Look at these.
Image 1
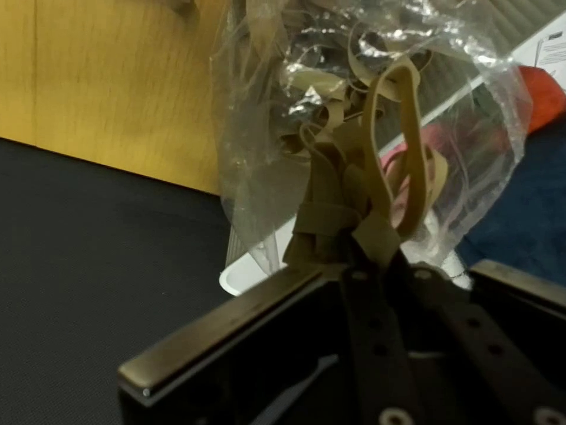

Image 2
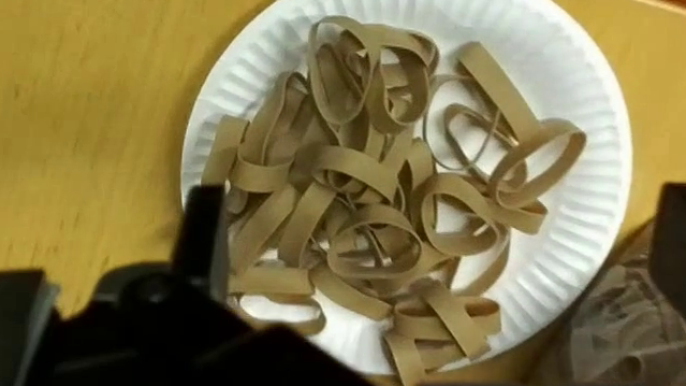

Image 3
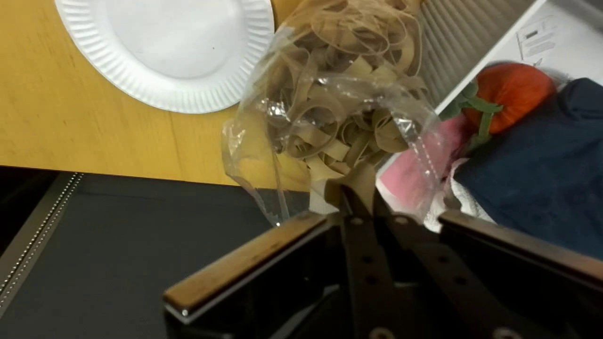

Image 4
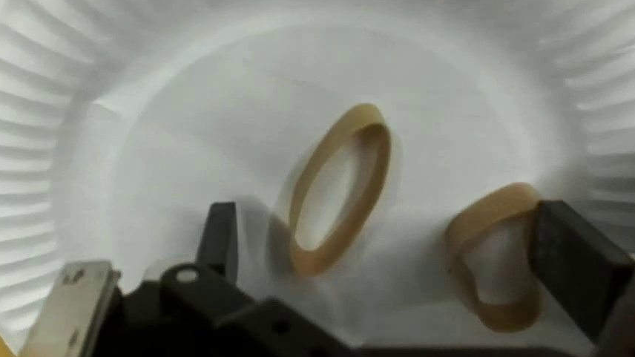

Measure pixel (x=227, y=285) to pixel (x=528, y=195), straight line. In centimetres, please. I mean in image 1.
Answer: 27.1 cm
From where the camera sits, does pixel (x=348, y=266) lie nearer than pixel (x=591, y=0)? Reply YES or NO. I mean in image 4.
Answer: NO
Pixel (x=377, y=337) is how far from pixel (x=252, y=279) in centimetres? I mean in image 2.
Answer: 8.5 cm
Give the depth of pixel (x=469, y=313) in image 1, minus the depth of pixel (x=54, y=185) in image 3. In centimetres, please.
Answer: -48.5 cm
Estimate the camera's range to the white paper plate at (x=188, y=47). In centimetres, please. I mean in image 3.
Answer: 39.7 cm
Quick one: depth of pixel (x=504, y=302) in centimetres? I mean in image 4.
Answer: 19.3 cm
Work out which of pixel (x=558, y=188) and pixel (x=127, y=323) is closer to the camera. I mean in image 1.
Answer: Pixel (x=558, y=188)
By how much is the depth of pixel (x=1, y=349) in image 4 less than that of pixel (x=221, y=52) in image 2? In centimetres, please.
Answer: 17.6 cm
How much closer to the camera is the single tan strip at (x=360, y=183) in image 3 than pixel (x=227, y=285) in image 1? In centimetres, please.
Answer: 20.4 cm
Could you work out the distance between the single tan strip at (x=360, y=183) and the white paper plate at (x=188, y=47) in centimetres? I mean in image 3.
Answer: 31.9 cm
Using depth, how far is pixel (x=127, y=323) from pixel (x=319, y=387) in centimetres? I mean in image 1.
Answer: 39.3 cm
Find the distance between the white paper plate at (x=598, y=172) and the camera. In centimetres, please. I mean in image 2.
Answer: 40.8 cm
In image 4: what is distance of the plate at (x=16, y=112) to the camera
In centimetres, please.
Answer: 15.3 cm
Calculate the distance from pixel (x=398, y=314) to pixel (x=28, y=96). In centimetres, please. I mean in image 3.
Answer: 55.8 cm
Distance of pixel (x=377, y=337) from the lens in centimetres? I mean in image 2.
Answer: 44.3 cm
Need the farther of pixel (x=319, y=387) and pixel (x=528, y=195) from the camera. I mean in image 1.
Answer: Pixel (x=528, y=195)
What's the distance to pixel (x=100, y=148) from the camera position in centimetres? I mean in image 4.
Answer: 16.4 cm
